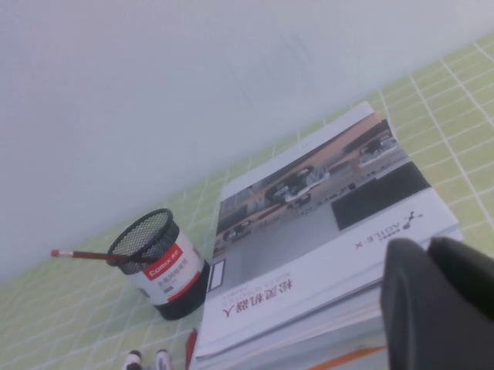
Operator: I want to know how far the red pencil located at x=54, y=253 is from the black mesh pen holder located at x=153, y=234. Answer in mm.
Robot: 107 mm.
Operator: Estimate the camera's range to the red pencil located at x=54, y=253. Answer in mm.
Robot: 445 mm.
